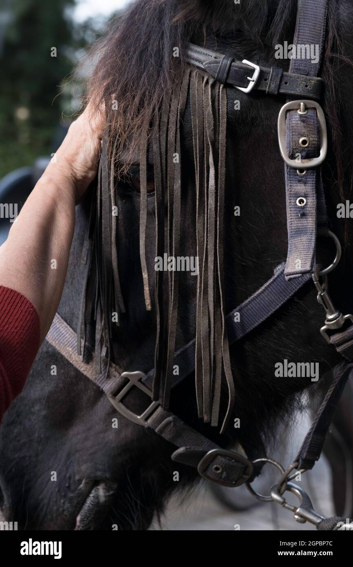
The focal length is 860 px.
Operator: Determine whether the metal ring near (336,256) is located at a distance greater than 180 cm from the camera.
Robot: no
Operator: What's the depth to the leather strap near (263,78)?
Robot: 72.4 cm
Operator: The leather fly fringe near (168,239) and the metal ring near (336,256): distance?
Robot: 14.6 cm
Operator: What depth would a depth sensor at the camera report for the metal buckle near (283,133)?
Robot: 72.1 cm
Operator: What is the depth value of the leather fly fringe near (168,239)?
Robot: 75.2 cm
Operator: The surface at (304,141) — depth?
Robot: 71.7 cm
